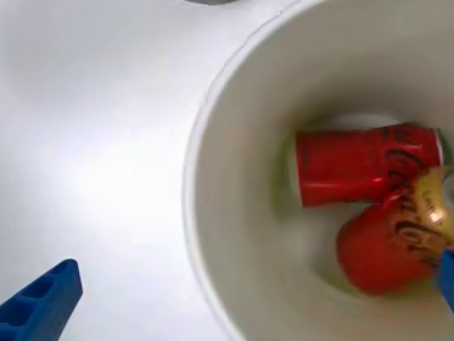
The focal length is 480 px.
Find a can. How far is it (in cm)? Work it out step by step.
Pixel: (348, 166)
Edge pixels: (363, 131), (369, 201)
Apparent size = sqrt((369 - 363)**2 + (201 - 131)**2) = 70 px
Physical size ~ 5.6 cm
Depth = focal length * physical size / apparent size = 480 * 5.6 / 70 = 38.4 cm
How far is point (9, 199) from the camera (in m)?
0.496
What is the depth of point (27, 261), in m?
0.480
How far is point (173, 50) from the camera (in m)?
0.513
